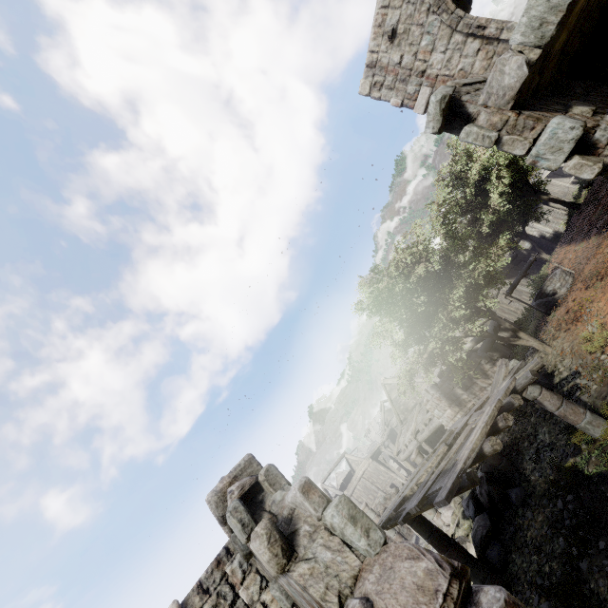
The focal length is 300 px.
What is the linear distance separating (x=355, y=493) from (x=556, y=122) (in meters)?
38.6

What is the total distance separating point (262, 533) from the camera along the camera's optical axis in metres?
2.76

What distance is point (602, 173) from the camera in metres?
3.82

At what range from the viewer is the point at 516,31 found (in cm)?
372

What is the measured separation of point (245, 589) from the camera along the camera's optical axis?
5141 mm

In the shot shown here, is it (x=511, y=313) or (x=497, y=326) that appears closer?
(x=497, y=326)

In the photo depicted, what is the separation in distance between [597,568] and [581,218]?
16.4 m

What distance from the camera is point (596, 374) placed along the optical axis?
29.3 ft

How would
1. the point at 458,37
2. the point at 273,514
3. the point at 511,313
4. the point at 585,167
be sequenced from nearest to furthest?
the point at 273,514, the point at 585,167, the point at 458,37, the point at 511,313

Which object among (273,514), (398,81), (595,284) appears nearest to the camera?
(273,514)

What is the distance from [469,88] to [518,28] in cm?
107

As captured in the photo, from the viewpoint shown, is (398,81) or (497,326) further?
(497,326)

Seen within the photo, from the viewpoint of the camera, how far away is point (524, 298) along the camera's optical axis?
78.9 feet

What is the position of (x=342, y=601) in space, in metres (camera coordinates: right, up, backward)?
(0.28, -2.19, -2.23)

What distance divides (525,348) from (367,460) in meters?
27.0

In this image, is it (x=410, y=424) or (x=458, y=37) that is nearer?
(x=458, y=37)

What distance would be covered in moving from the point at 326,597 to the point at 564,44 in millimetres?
7386

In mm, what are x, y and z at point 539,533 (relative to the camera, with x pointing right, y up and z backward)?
(6296, -6144, -8141)

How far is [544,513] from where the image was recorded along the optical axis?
8305 mm

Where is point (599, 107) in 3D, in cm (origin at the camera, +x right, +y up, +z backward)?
(449, 298, -462)

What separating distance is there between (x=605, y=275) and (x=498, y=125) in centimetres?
1014

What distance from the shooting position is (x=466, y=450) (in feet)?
21.5

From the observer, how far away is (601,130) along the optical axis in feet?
11.6
